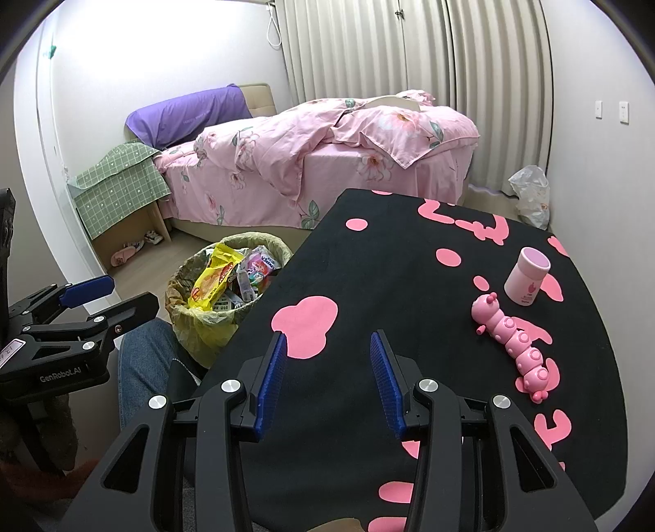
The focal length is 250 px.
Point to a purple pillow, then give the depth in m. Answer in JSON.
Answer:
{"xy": [188, 115], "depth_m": 1.529}

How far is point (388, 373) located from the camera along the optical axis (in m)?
0.088

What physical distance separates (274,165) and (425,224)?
48.9 cm

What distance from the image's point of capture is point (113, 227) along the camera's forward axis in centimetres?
138.1

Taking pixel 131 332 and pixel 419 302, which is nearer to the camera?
pixel 419 302

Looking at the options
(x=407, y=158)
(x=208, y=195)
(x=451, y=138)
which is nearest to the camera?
(x=407, y=158)

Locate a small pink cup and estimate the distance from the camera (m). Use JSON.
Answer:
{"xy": [526, 275], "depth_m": 0.253}

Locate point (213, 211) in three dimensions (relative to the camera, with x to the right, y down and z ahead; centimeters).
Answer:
(-59.9, -32.9, 119.9)

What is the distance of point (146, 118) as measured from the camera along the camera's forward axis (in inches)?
49.83

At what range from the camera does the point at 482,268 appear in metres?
0.335

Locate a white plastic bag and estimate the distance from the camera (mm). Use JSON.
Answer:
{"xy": [530, 196], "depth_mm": 1276}

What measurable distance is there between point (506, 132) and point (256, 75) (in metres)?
2.516

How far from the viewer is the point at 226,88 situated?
5.766ft

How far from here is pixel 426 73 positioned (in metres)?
1.563

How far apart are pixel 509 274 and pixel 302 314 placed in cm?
31.8

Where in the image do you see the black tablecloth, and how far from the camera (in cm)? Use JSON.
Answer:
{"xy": [409, 287], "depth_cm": 31.0}

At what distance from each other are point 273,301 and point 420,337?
0.173 meters

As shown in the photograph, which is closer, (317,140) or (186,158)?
(317,140)

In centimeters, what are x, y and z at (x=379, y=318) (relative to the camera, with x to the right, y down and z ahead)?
(5.7, 4.9, 27.3)

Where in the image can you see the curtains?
(409, 48)

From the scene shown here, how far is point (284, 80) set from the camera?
230.0cm

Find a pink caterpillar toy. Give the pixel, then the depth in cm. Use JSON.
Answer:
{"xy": [512, 343], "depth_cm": 21.0}

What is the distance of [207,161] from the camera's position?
3.287 feet
